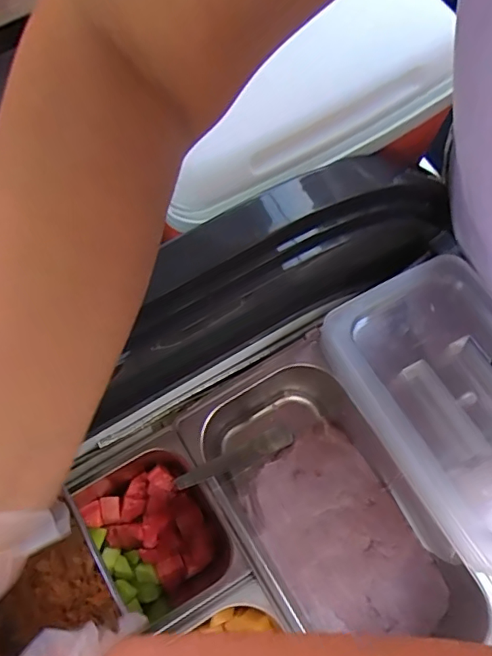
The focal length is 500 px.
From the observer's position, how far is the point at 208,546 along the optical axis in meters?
0.509

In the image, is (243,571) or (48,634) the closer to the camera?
(48,634)

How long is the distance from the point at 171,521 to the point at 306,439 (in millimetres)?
174

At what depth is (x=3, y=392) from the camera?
8.32 inches

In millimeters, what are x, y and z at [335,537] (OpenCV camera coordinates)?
(94, 222, 511)

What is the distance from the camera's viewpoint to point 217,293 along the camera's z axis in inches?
15.46

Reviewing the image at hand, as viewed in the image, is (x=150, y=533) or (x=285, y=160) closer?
(x=285, y=160)

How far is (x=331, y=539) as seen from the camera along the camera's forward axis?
1.675 feet

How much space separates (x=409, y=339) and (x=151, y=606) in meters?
0.374

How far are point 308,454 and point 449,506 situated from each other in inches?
6.09

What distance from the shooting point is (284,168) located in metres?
0.440

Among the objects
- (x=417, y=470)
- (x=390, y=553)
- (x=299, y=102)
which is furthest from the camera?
(x=390, y=553)

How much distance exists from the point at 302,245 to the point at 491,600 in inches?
14.03

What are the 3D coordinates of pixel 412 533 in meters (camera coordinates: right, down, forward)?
(0.173, 0.215, 0.511)

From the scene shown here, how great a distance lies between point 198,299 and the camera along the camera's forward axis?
1.266ft

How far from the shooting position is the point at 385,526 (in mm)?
514

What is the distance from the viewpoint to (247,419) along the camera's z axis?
57.8cm

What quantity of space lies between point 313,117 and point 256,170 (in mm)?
62

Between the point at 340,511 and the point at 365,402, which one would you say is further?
the point at 340,511

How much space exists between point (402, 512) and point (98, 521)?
319 mm

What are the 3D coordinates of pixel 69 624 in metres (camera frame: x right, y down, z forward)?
(-0.103, 0.174, 0.270)

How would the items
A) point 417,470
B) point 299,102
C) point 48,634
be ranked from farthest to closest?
point 417,470 → point 299,102 → point 48,634

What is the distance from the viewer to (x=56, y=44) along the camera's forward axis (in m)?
0.214
